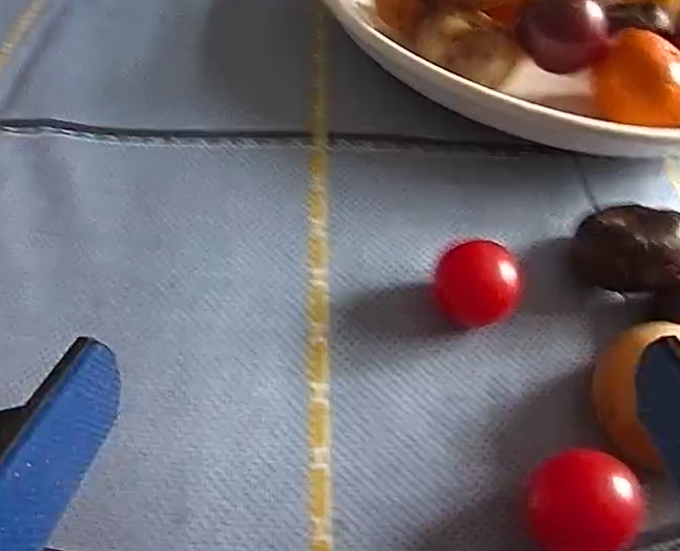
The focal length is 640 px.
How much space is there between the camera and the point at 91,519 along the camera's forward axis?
0.155 metres

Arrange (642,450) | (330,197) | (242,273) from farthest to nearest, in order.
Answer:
(330,197) > (242,273) > (642,450)

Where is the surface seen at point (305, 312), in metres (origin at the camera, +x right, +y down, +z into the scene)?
(-0.011, 0.012, 0.201)

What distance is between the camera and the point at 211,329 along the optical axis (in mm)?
194

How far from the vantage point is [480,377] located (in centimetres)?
19.0

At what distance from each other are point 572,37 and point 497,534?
0.605 ft

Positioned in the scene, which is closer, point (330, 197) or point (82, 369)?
point (82, 369)

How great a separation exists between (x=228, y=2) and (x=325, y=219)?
0.159 metres

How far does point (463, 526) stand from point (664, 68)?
189mm

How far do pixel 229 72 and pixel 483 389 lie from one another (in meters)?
0.176

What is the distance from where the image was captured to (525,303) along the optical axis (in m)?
0.207

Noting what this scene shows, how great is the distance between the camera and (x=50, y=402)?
0.091m

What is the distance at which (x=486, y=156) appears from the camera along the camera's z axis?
0.250 meters

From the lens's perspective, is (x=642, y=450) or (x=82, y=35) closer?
(x=642, y=450)

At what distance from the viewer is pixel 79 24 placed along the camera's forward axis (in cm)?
29.0

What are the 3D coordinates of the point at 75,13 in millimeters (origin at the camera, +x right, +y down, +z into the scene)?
(-142, -132, 294)

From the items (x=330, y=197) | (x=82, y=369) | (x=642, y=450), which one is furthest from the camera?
(x=330, y=197)

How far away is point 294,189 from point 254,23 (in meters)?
0.117

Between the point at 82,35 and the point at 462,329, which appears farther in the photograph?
the point at 82,35

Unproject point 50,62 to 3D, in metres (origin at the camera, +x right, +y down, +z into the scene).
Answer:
(-0.139, -0.096, 0.267)

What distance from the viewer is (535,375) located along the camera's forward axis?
191mm

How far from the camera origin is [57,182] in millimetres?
225
